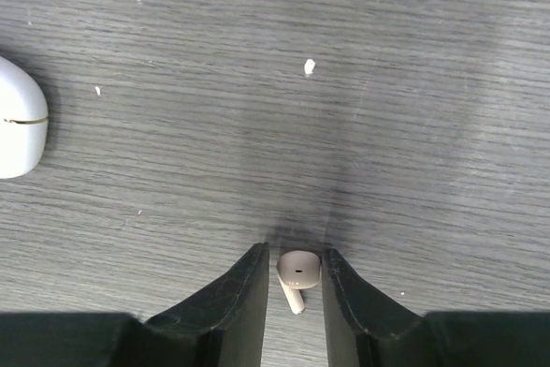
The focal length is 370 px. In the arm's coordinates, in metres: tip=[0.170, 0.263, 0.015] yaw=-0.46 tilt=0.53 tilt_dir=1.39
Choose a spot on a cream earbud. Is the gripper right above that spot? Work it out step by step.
Cream earbud: pixel (297, 267)
Spot straight below the gripper: (294, 258)
Gap right in the picture ≈ 0.001 m
Gap up in the picture ≈ -0.004 m
Picture right, in the arm's axes = (cos(yaw), sin(yaw)) = (cos(-0.46), sin(-0.46)) = (0.896, -0.444)
Picture up, in the arm's axes = (-sin(yaw), cos(yaw)) = (0.444, 0.896)
Move = gap right * picture right + gap up * picture up = 0.001 * (0.896, -0.444) + (-0.004) * (0.444, 0.896) = (-0.001, -0.004) m
Goal = tip + move = (0.170, 0.263) + (-0.001, -0.004) = (0.169, 0.259) m
Distance to move = sqrt((-0.001)^2 + (-0.004)^2) = 0.004 m
Lined up (within 0.02 m)? 0.004 < 0.02, so yes
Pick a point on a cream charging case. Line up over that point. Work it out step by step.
Cream charging case: pixel (23, 107)
Spot straight below the gripper: (294, 258)
Gap right in the picture ≈ -0.092 m
Gap up in the picture ≈ 0.059 m
Picture right, in the arm's axes = (cos(yaw), sin(yaw)) = (cos(-0.46), sin(-0.46)) = (0.896, -0.444)
Picture up, in the arm's axes = (-sin(yaw), cos(yaw)) = (0.444, 0.896)
Move = gap right * picture right + gap up * picture up = -0.092 * (0.896, -0.444) + 0.059 * (0.444, 0.896) = (-0.056, 0.094) m
Goal = tip + move = (0.170, 0.263) + (-0.056, 0.094) = (0.114, 0.357) m
Distance to move = sqrt((-0.056)^2 + 0.094^2) = 0.109 m
Lined up already (within 0.02 m)? 0.109 >= 0.02, so no
